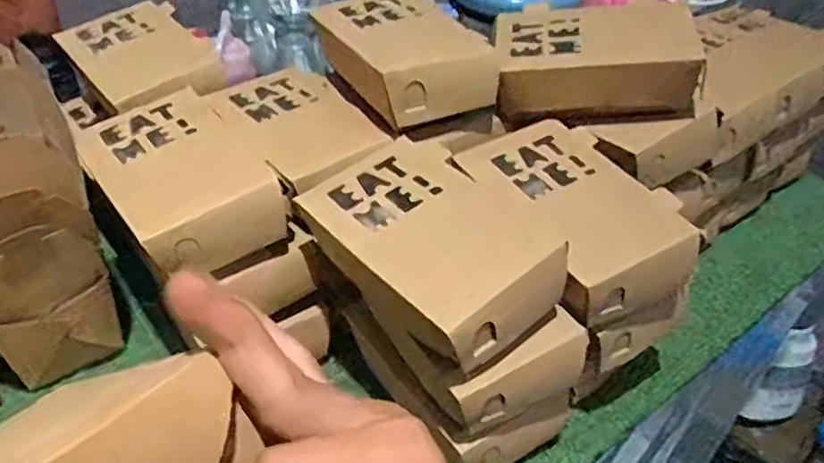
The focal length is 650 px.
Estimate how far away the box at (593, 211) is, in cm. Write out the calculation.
Opposite edges: (525, 127), (659, 302)
Real span: about 14.8 cm
Span in the image = sqrt((659 - 525)^2 + (302 - 127)^2) = 220 px
Depth = focal length * real span / span in the image = 650 * 14.8 / 220 = 43.7 cm
